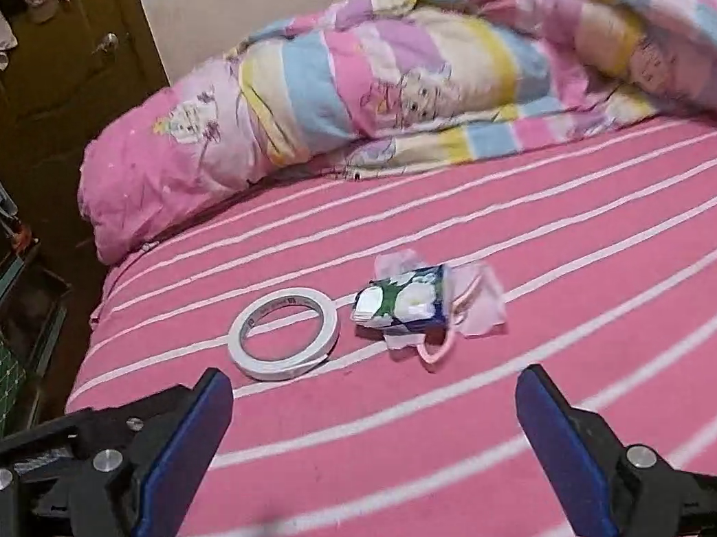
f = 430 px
To grab the white tape roll from the side while staying clear of the tissue packet at <416, 298>, approach from its right or left side, camera's view?
Left.
Along the image's horizontal, which way should someone push the white tape roll to move it toward the tissue packet at <416, 298>, right or left?
Right.
